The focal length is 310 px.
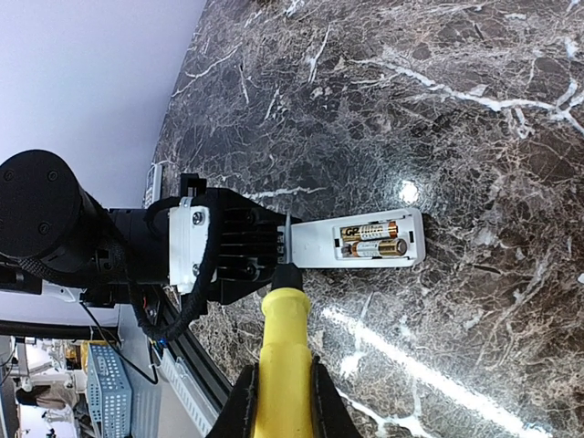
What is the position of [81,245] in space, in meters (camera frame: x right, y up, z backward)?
(-0.106, -0.013, -0.141)

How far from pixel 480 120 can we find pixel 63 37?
0.777 metres

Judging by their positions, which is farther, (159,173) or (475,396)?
(159,173)

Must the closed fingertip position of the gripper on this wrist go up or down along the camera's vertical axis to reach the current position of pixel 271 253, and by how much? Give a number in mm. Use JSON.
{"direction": "up", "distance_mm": 36}

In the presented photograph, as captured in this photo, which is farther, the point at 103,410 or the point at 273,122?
the point at 103,410

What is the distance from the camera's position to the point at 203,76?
1.694ft

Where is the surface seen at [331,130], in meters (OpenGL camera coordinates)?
(0.042, 0.078, -0.264)

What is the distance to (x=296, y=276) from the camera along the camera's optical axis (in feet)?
0.393

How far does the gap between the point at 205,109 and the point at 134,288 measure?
0.378 metres

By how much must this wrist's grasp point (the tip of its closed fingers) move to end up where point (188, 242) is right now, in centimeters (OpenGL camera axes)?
(-5.0, 4.0, -6.4)

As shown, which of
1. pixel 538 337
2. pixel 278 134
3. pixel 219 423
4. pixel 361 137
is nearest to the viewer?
pixel 219 423

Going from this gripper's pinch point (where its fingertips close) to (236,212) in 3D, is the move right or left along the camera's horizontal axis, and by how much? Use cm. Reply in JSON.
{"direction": "left", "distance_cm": 2.2}

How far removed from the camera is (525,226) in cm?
14.0

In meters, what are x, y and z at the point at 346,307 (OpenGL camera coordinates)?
(0.047, -0.067, -0.227)

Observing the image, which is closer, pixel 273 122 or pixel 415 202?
pixel 415 202

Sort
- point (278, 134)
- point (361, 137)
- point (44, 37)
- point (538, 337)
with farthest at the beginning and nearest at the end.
point (44, 37)
point (278, 134)
point (361, 137)
point (538, 337)

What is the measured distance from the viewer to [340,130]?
0.256 metres

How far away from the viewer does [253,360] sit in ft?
0.985

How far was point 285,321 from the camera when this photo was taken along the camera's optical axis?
10.3cm

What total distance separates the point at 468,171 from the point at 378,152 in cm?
7.3

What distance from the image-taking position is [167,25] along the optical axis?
0.622 meters

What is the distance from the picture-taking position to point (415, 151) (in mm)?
201

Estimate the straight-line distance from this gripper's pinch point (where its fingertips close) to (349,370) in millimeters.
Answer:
145

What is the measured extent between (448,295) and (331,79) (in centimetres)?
21.1

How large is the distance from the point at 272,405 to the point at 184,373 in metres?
0.396

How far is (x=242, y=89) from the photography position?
15.62 inches

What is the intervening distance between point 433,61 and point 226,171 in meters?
0.276
